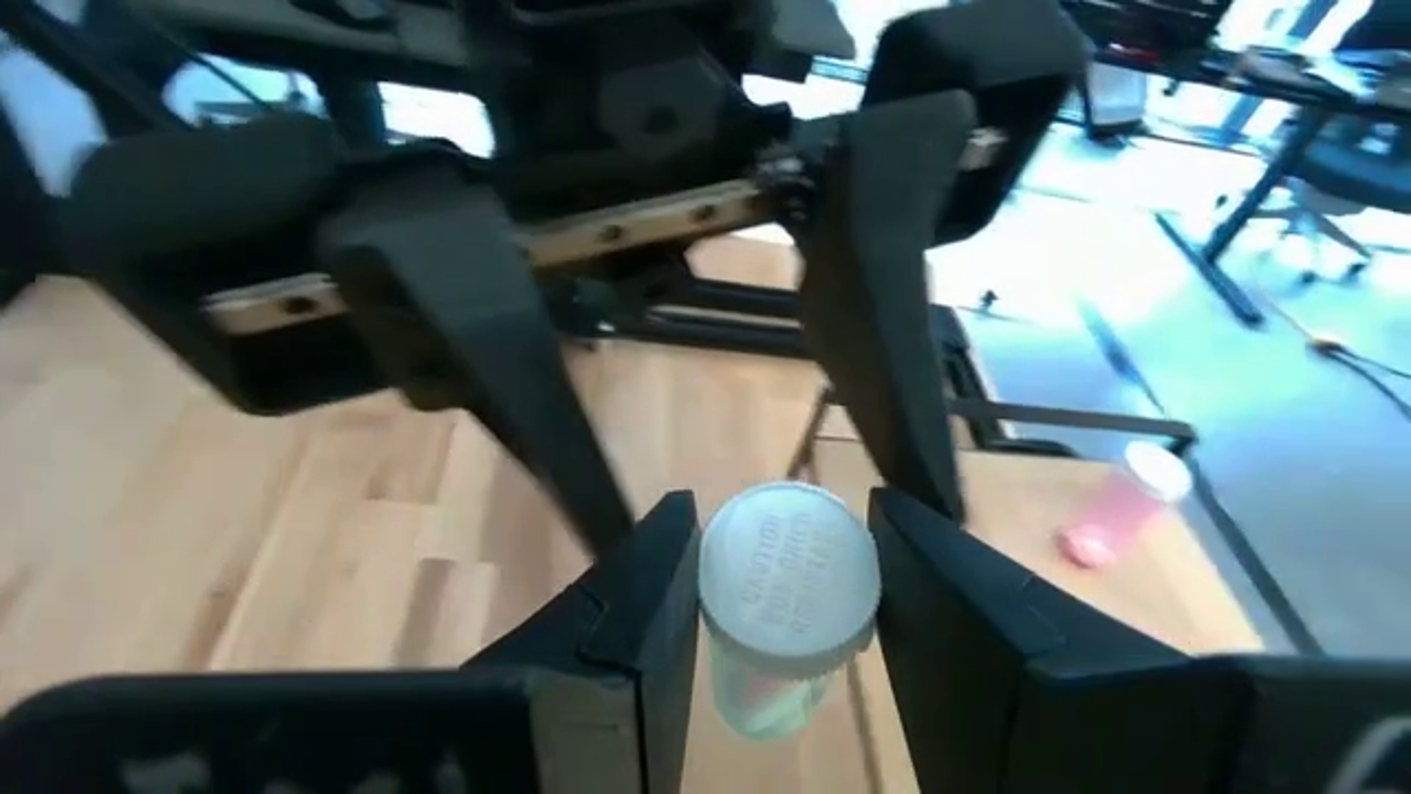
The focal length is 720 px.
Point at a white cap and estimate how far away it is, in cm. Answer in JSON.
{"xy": [790, 574], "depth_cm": 9.1}
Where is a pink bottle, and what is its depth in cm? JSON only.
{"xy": [1149, 481], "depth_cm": 28.8}
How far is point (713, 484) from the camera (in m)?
0.51
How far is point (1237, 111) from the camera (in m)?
3.49
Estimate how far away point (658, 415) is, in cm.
54.3
